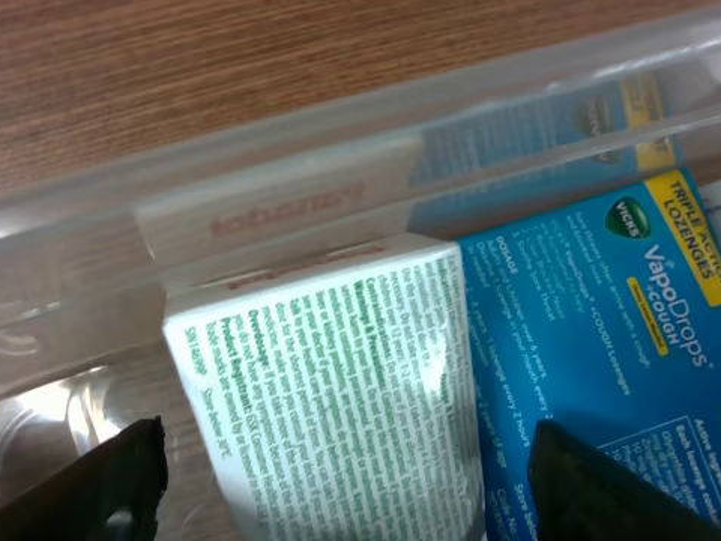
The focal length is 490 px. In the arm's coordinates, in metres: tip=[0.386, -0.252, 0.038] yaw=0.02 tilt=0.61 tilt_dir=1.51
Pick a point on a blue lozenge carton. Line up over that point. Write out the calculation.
Blue lozenge carton: at (607, 346)
Spot straight below the gripper: (339, 411)
Offset right in the image ≈ 0.059 m
Offset up in the image ≈ 0.019 m
Image right, in the arm's axes = (cos(yaw), sin(yaw)) = (cos(0.02), sin(0.02)) = (1.000, 0.020)
Image up, in the arm's axes = (-sin(yaw), cos(yaw)) = (-0.020, 1.000)
Move = offset right × image right + offset up × image up = 0.059 × (1.000, 0.020) + 0.019 × (-0.020, 1.000) = (0.059, 0.020) m
Target = tip + move = (0.386, -0.252) + (0.059, 0.020) = (0.445, -0.232) m
Distance to move = √(0.059² + 0.020²) = 0.062 m
Lined up to begin with (within 0.02 m)? 0.062 ≥ 0.02, so no
